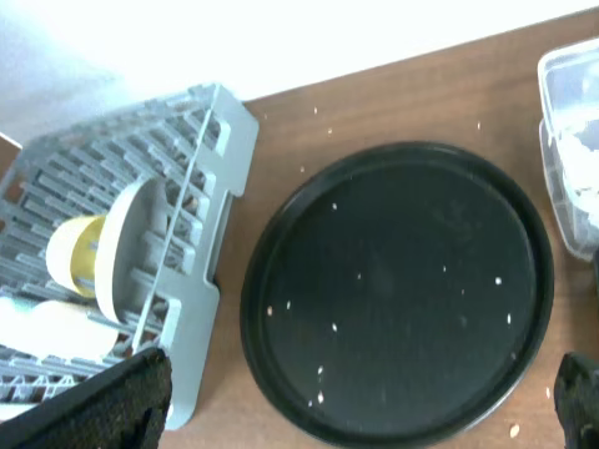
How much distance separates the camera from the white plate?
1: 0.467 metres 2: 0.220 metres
1
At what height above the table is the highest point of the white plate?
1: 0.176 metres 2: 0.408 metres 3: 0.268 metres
1
